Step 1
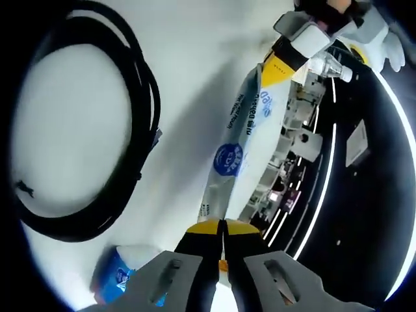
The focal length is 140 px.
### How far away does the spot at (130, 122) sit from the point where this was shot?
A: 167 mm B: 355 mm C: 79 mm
C

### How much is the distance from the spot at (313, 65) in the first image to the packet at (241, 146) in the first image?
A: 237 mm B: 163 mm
A

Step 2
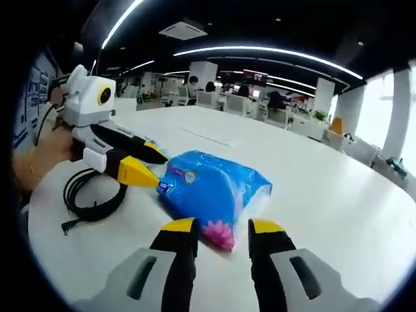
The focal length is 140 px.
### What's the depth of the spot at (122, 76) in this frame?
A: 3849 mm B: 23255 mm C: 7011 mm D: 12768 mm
A

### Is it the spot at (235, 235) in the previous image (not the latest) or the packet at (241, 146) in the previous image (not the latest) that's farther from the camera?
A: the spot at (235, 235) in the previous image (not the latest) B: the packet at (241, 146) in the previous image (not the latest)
B

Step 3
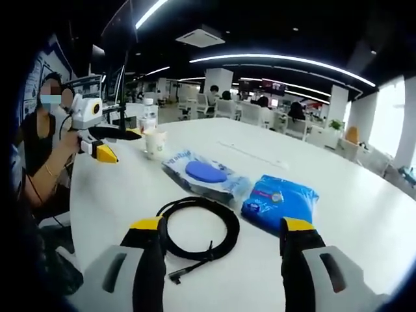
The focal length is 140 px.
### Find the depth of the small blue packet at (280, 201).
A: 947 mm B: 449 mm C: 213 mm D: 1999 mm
C

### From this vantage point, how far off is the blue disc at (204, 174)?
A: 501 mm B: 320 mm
B

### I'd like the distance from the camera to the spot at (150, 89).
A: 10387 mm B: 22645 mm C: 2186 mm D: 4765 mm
D

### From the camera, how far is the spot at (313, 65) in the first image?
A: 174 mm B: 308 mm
A

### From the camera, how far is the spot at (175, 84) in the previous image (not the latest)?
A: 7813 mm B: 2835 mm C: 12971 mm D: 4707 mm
D

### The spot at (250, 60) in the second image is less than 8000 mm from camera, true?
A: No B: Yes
B

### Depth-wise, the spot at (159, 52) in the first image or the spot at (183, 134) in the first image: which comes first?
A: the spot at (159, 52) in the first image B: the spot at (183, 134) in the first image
A

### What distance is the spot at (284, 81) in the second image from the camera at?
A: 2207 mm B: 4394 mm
B

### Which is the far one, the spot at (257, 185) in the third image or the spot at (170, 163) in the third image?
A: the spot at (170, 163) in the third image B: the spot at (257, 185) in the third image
A

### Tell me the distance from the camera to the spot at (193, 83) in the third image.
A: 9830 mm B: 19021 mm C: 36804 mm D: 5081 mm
D

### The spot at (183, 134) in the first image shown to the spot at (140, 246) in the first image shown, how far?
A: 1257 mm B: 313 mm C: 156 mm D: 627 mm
C

